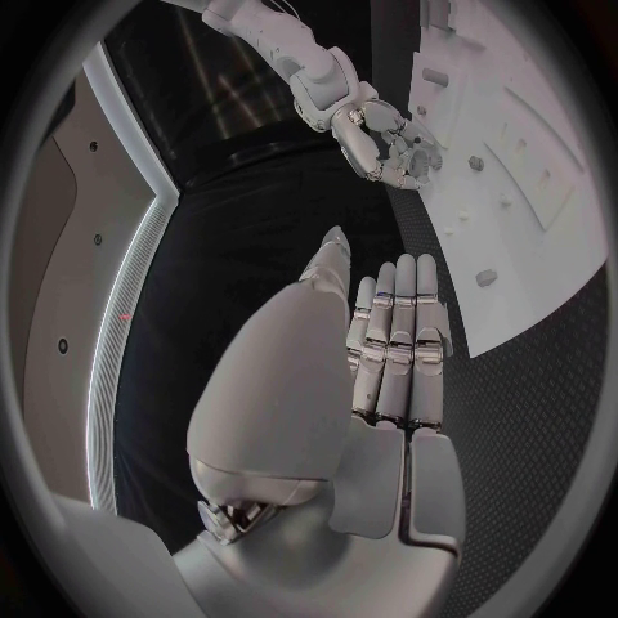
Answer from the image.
Tell me if the point at (177, 334) is nearer to the camera than 400 millimetres. Write 1 for yes and 0 for no. 0
How far does the camera sit from the point at (350, 192)? 1011 millimetres
which one is more distant the point at (215, 146) or the point at (192, 367) The point at (215, 146)
Depth of the point at (243, 153) from the viewer? 1183 millimetres
Tell me the distance from the viewpoint to the point at (196, 160). 1103 millimetres
Could you check if the point at (233, 231) is closer to the camera than 2000 millimetres? Write 1 for yes and 0 for no. 1
